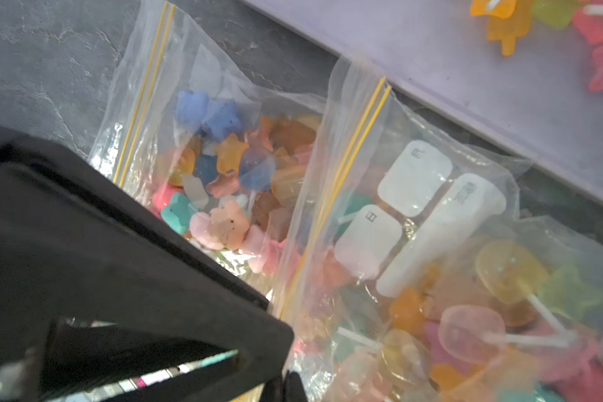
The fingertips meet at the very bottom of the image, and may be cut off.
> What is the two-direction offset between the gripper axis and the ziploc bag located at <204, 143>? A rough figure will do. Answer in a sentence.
The in-plane displacement from the gripper axis to the ziploc bag located at <204, 143> amounts to 44 mm left and 54 mm up.
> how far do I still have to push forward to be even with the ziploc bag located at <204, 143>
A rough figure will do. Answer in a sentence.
Along the tool axis, the ziploc bag located at <204, 143> sits beyond the tool tip by 108 mm.
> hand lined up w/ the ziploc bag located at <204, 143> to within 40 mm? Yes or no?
No.
